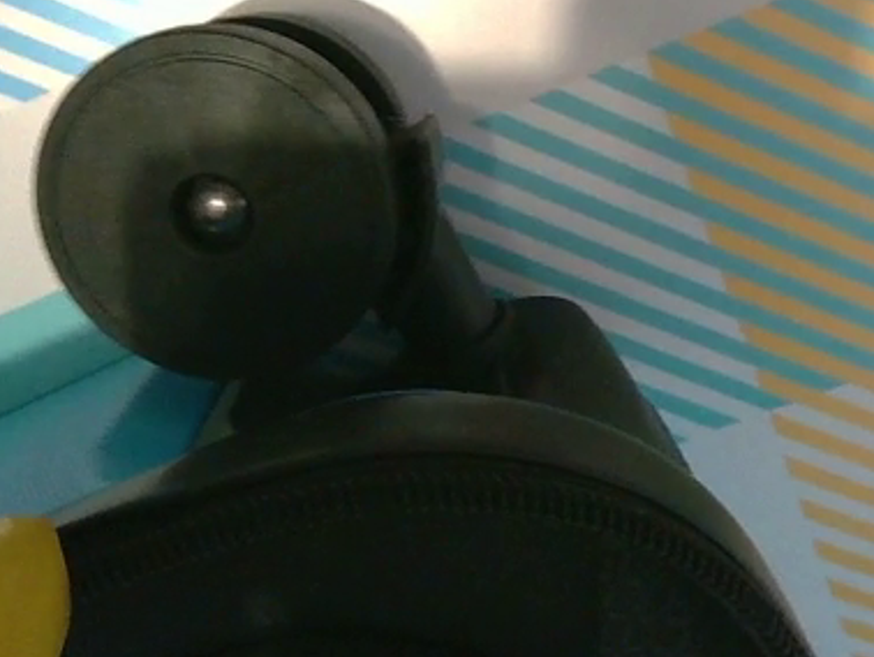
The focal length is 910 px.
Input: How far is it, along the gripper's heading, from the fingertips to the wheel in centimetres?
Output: 6.4 centimeters
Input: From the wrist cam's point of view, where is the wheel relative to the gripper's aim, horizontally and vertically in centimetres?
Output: Left by 4.1 centimeters, up by 1.1 centimeters
